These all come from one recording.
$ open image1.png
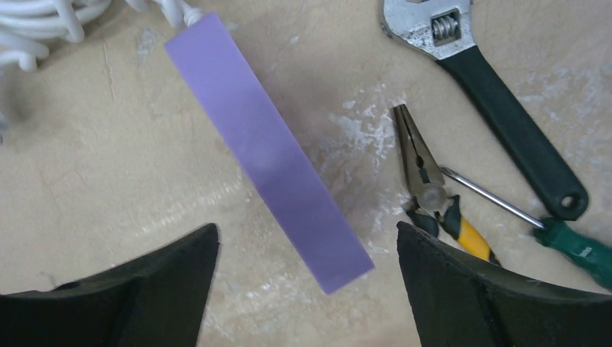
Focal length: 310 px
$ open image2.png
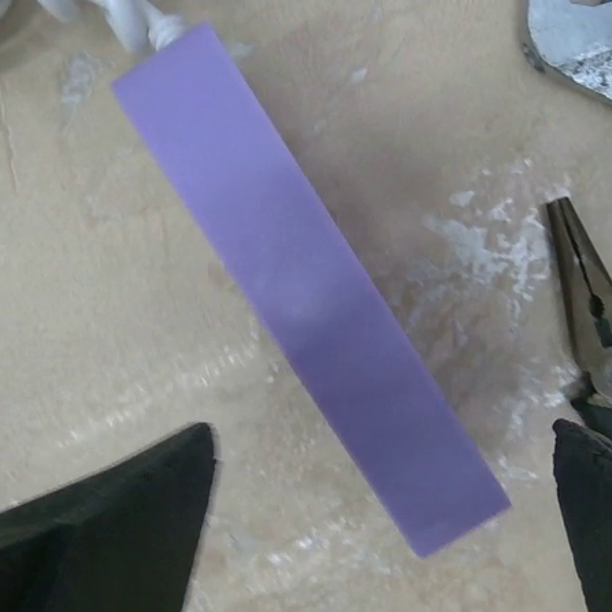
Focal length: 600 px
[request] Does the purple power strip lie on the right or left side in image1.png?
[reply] left
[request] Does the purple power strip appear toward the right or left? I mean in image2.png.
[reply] left
